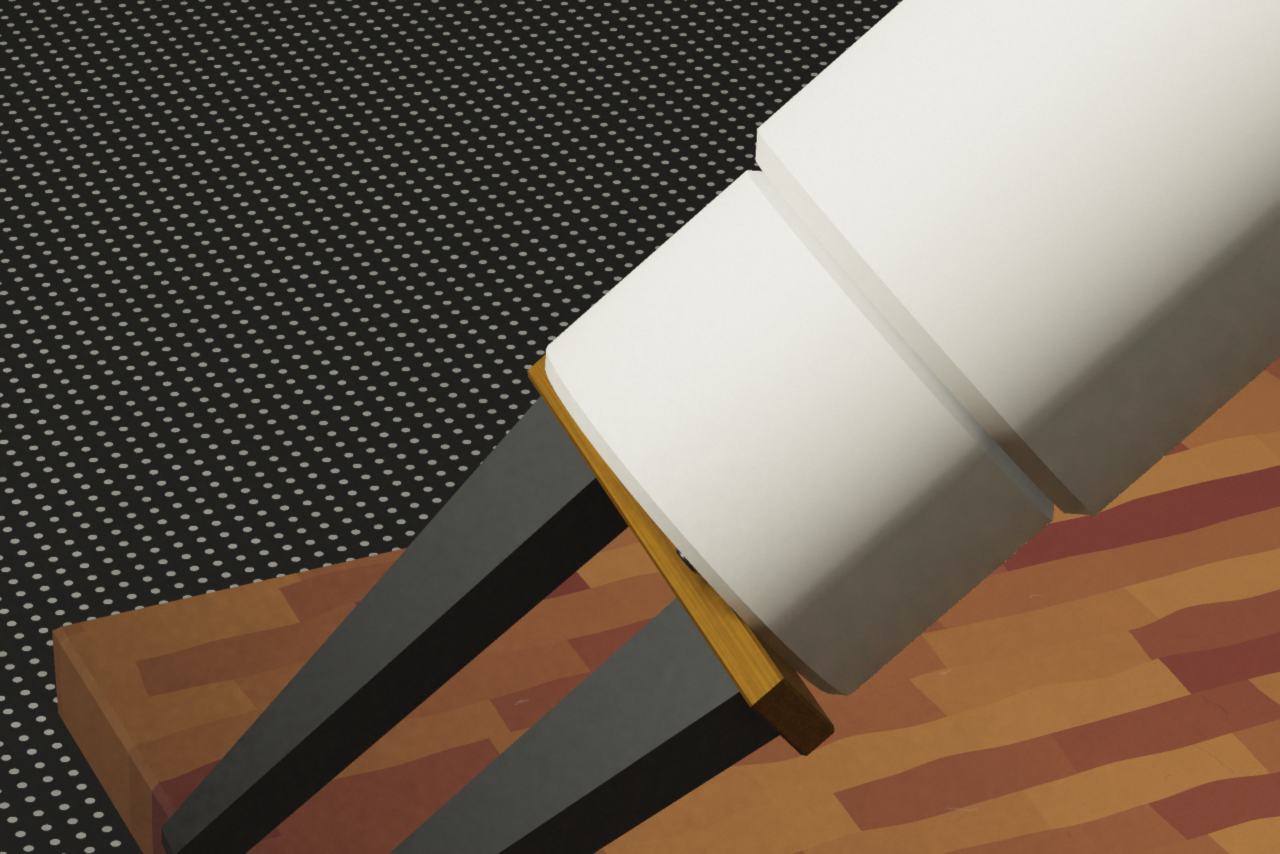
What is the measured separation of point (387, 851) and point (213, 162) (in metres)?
1.74

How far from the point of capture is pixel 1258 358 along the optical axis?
58.9cm

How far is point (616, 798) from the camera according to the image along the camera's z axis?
585mm

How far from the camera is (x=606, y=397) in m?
0.58

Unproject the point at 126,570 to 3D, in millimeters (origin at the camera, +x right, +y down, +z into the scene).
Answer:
(-277, 77, 2313)

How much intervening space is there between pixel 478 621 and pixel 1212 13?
0.467 ft

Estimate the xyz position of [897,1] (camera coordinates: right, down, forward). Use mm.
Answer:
(178, -295, 2968)

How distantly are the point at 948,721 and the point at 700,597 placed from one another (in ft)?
1.67

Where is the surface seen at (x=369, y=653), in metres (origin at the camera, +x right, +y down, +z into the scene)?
(-0.040, 0.033, 0.627)

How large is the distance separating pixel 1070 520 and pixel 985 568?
1.922ft

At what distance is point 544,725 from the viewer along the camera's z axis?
1.954 ft

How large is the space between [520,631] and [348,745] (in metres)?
0.50

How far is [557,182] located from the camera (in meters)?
2.72

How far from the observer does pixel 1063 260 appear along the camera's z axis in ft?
1.86

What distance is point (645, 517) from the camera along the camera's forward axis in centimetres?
60.6

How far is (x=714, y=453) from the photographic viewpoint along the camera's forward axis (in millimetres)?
576

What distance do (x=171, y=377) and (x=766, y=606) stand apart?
1942mm

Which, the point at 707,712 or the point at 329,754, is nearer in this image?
the point at 707,712

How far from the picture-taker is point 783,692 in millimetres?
573
